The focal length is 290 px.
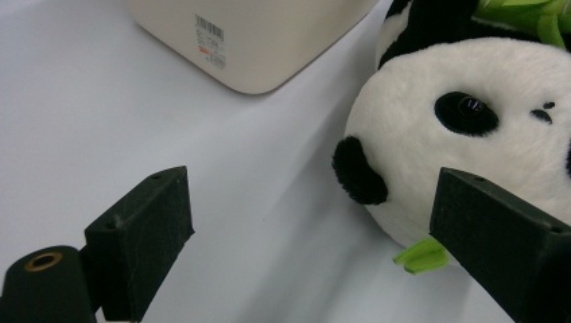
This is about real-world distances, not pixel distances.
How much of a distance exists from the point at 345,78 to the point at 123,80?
0.19 meters

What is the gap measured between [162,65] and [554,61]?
26.0 centimetres

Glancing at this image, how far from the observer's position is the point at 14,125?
0.670 ft

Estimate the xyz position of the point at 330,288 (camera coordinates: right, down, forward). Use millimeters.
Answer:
(27, 78, 178)

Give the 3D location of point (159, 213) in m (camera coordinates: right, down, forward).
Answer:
(-0.033, 0.014, 0.077)

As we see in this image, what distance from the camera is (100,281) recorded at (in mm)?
64

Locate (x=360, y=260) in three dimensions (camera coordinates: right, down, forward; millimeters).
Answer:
(48, 64, 190)

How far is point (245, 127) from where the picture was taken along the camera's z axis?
23.1 centimetres

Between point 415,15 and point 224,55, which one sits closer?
point 415,15

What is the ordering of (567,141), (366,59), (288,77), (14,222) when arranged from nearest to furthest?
(567,141) → (14,222) → (288,77) → (366,59)

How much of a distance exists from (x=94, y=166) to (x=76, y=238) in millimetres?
50

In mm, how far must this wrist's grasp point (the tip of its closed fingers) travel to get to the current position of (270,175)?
101

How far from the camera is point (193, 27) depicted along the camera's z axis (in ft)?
0.66

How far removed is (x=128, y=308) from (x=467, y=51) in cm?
17.2

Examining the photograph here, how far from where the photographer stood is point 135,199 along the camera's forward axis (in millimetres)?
74

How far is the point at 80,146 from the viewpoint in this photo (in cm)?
20.3

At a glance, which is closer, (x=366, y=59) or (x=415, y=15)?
(x=415, y=15)

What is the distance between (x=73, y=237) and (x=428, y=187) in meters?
0.20

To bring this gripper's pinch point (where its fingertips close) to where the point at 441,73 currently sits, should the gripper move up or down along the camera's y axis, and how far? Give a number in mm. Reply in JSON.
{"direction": "up", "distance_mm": 51}

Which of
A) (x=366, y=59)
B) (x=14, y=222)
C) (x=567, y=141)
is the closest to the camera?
(x=567, y=141)

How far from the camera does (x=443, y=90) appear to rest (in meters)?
0.14

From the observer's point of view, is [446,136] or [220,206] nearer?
[446,136]

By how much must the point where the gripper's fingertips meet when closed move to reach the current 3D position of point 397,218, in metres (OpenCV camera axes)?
(0.050, 0.023, 0.042)

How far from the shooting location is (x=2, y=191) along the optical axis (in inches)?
7.10

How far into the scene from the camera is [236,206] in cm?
19.7

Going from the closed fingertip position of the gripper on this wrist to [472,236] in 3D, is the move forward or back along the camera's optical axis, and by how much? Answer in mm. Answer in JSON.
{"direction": "back", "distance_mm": 33}

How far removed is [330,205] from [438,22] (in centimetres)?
13.3
